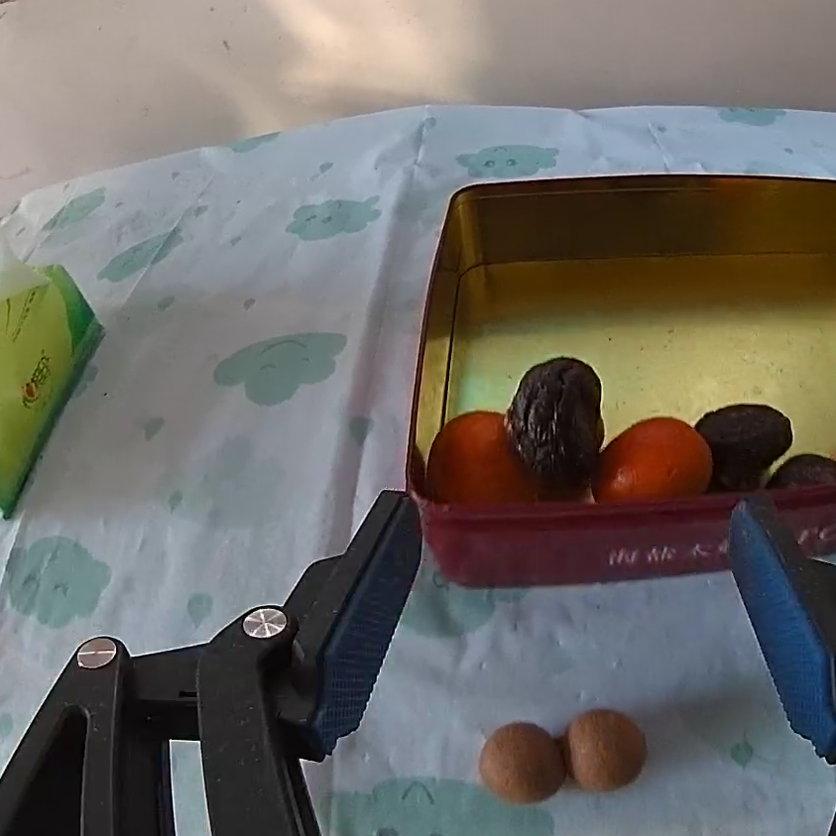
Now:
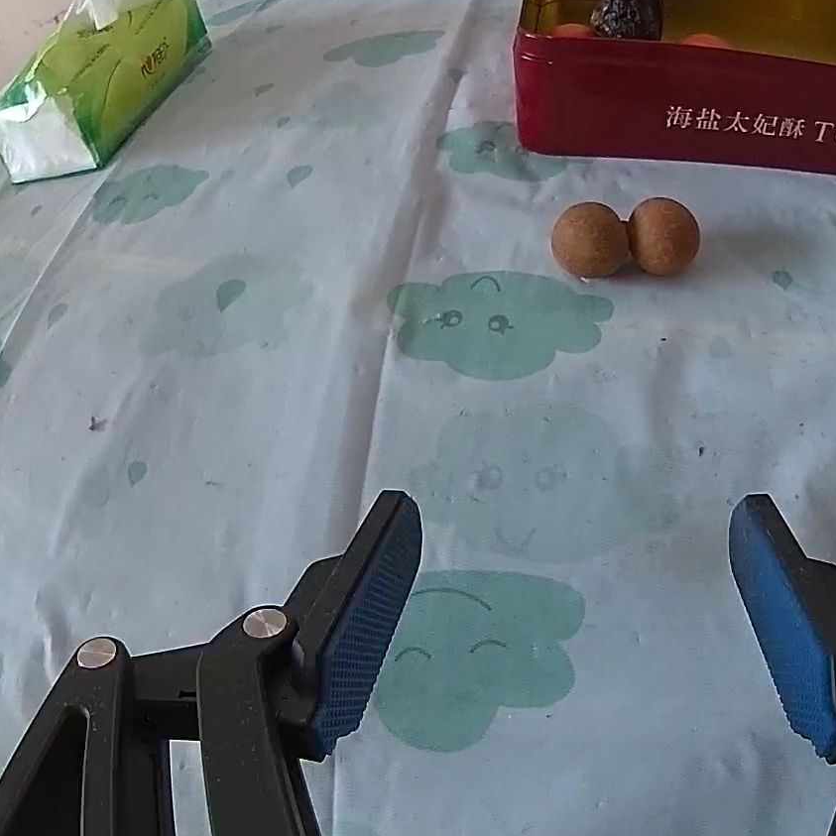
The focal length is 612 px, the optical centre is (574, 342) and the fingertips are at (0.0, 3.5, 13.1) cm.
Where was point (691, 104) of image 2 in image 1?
[638, 547]
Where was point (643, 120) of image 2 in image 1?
[581, 563]
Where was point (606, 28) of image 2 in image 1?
[526, 458]
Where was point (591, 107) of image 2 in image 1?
[518, 560]
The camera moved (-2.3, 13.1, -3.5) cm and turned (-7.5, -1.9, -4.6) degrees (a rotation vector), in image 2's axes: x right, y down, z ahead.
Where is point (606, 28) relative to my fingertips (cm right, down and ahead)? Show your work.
Same point in image 1: (526, 458)
Lens distortion: too large to triangulate
Depth by eye ≈ 21.6 cm
Right of the camera ≈ 1.3 cm
Down from the camera ≈ -12.3 cm
From the fingertips = (right, down, depth) - fingertips = (1.3, -12.3, 21.6) - (0.0, 3.5, 13.1) = (1.3, -15.8, 8.5) cm
Between the fingers? no
